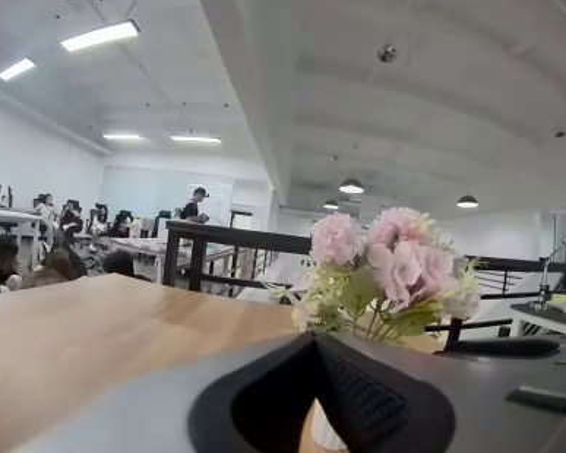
> Measure point (157, 342) to point (296, 192), straight line. I need it in meters. A rough figure will do. Return JSON.
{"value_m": 5.9}
> Which has the larger distance to the camera, point (161, 193) or point (342, 101)? Return JSON.
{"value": "point (161, 193)"}
> What's the z-distance of point (135, 54) from the camera? I need it in meters. A rough figure will do. Return JSON.
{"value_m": 2.7}
> what is distance of point (262, 330) to the camera
I need it in meters. A rough figure will do. Return JSON.
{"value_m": 0.6}
> Who's farther from the camera here, point (157, 342) or point (189, 192)? Return JSON.
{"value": "point (189, 192)"}
> the depth at point (296, 192)? I need it in meters. A rough figure will do. Return JSON.
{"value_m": 6.1}
